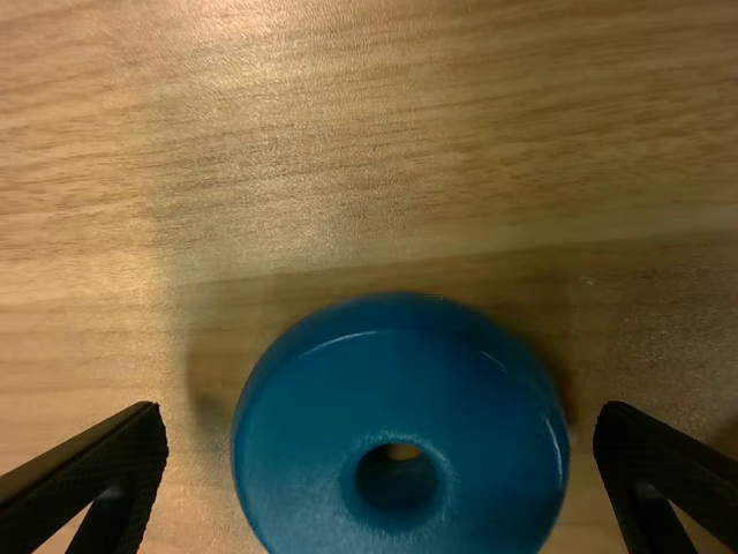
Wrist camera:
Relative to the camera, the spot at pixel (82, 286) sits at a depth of 9.9 centimetres.
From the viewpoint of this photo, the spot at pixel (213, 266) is 9.6 centimetres away.
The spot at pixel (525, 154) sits 8.6 centimetres from the camera.
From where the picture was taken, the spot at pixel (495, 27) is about 8.1 centimetres away.
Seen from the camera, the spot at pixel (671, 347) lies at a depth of 9.3 centimetres.
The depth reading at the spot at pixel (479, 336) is 8.0 centimetres.
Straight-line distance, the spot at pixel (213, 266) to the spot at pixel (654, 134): 9.0 centimetres.
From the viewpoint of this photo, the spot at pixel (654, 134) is 8.3 centimetres away.
